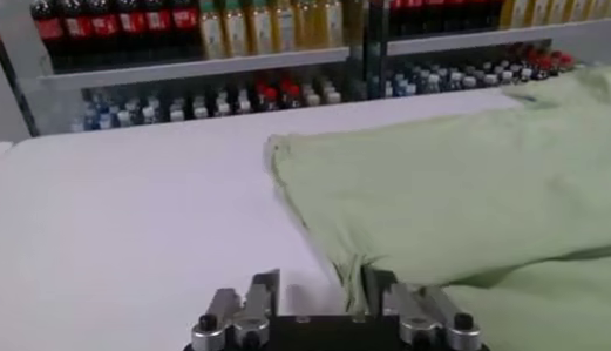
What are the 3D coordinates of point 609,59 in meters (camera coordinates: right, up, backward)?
(1.129, 0.430, -1.458)

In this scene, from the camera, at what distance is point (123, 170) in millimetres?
395

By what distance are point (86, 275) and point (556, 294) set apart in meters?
0.31

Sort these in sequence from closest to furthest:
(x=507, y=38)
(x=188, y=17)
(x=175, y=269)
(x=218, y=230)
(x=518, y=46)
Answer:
(x=175, y=269), (x=218, y=230), (x=188, y=17), (x=507, y=38), (x=518, y=46)

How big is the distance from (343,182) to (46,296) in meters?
0.25

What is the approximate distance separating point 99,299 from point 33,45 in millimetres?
1104

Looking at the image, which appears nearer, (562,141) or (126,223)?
(126,223)

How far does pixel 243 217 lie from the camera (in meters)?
0.32

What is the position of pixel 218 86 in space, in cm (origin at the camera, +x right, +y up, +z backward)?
(-31.3, 31.9, -139.5)

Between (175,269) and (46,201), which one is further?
(46,201)

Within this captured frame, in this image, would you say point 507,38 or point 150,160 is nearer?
point 150,160

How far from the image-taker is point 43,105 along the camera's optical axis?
1.09 metres

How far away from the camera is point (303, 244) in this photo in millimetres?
288

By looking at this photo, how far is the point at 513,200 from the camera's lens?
32.8 centimetres

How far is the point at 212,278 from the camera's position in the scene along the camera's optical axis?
261 mm

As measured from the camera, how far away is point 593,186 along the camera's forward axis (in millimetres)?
337

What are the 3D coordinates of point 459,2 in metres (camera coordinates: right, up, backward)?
(0.483, 0.542, -1.237)

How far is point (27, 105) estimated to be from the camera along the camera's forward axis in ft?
3.36

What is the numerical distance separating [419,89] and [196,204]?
1.20 meters

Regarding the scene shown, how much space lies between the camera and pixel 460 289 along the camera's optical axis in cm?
24.6

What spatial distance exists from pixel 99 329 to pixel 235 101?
3.705 feet

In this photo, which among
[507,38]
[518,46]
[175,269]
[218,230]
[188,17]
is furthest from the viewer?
[518,46]

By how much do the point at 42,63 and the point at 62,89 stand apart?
0.275 feet
